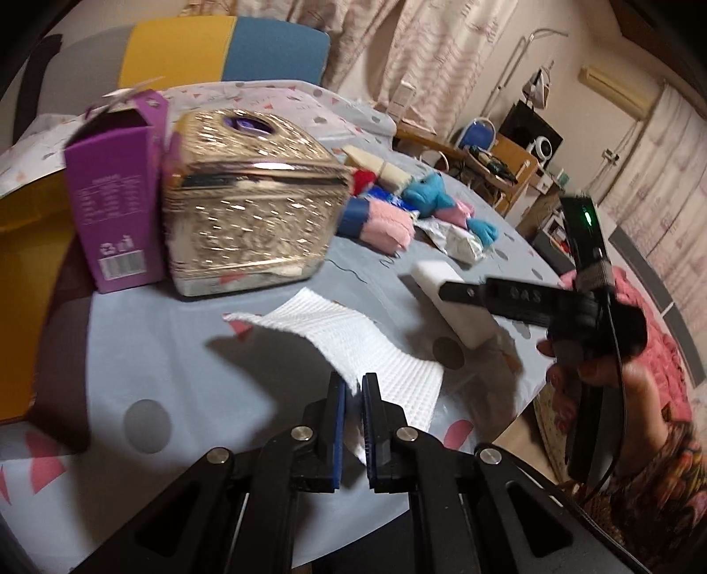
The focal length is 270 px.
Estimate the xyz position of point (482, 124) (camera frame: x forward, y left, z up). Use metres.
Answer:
(1.471, -0.957, 1.341)

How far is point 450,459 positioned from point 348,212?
25.1 cm

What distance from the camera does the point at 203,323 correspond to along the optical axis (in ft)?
0.545

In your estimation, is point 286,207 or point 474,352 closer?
point 286,207

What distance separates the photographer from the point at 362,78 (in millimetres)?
920

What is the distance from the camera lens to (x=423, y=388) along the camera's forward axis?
0.144 metres

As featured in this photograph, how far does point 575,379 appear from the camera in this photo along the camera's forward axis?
142 millimetres

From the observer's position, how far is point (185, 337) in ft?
0.505

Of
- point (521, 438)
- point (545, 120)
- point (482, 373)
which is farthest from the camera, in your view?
point (545, 120)

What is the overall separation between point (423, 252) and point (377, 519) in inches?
11.39

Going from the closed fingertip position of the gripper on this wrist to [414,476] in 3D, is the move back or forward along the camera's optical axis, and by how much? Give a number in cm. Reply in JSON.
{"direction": "back", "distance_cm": 6.9}

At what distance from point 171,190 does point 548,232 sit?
9.300 ft

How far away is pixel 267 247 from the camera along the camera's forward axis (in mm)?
172

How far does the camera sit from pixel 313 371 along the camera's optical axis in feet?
0.566

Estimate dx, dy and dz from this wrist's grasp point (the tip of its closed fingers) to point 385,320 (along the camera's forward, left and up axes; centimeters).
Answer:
(9.5, -2.9, 2.5)

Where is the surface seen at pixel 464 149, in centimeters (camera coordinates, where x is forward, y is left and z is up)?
(150.4, -77.5, 108.6)

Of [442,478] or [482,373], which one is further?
[482,373]

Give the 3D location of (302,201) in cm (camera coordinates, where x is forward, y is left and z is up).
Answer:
(15.8, 3.1, 6.7)

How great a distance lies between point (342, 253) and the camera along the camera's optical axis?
0.268 metres

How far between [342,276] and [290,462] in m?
0.194

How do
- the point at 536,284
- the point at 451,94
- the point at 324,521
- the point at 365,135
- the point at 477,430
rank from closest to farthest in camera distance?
the point at 324,521 < the point at 536,284 < the point at 477,430 < the point at 365,135 < the point at 451,94

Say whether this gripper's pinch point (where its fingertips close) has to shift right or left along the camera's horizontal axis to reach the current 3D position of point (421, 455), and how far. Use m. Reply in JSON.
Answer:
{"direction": "right", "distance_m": 0.020}

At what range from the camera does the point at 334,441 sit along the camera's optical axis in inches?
2.95

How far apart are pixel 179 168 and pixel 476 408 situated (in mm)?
267

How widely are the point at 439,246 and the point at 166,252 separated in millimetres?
312

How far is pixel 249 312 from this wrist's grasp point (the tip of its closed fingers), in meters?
0.097

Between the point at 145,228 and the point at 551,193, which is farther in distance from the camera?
the point at 551,193
